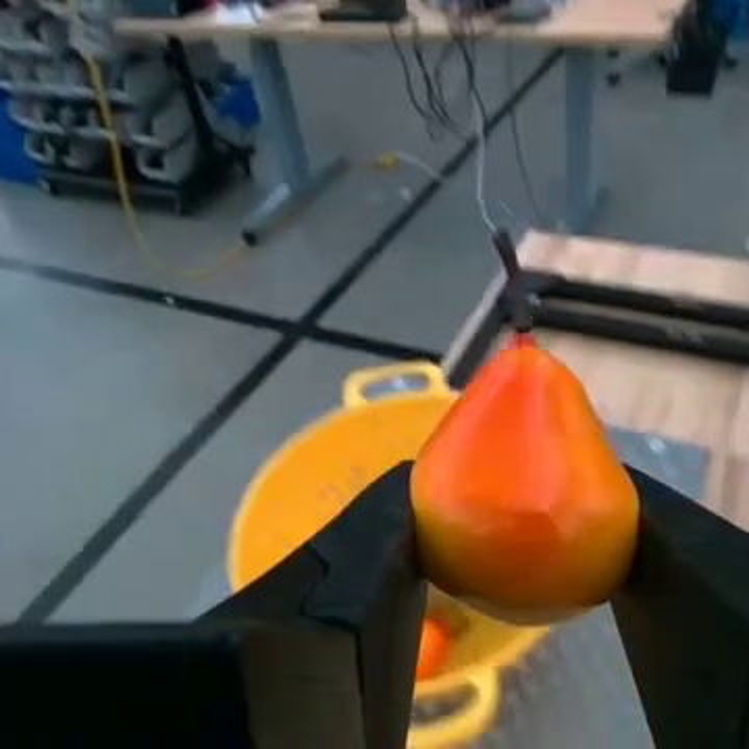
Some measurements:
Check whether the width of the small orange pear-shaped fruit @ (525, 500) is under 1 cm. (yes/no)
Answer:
No
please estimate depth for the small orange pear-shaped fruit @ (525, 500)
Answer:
Approximately 7.6 cm.
